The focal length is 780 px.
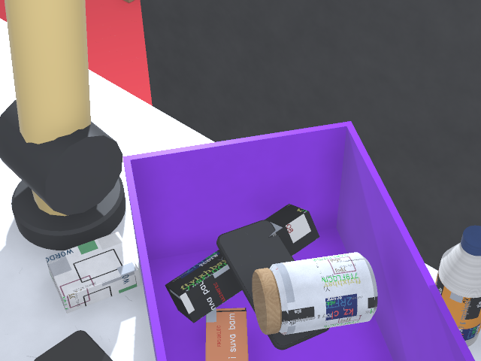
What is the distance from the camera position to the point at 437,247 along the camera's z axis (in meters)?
1.47

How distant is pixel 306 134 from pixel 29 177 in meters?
0.33

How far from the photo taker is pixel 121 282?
0.92 metres

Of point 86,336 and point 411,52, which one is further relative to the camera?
point 411,52

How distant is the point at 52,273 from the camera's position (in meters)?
0.91

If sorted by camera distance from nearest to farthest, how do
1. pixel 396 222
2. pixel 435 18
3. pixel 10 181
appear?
pixel 396 222
pixel 10 181
pixel 435 18

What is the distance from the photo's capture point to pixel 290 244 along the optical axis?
2.889 feet

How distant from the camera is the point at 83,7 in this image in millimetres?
829

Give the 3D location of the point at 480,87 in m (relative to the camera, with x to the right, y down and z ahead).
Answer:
(0.371, -0.144, 1.209)

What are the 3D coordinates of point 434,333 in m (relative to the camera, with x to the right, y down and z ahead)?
(0.178, 0.140, 0.717)

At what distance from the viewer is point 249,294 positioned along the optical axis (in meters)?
0.82

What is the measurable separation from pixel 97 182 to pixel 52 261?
0.11 meters

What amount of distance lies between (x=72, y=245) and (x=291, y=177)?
11.27 inches

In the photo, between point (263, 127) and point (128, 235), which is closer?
point (128, 235)

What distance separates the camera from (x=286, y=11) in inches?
55.40

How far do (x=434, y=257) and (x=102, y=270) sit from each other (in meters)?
0.79

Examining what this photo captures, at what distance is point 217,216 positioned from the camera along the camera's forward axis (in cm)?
93.6
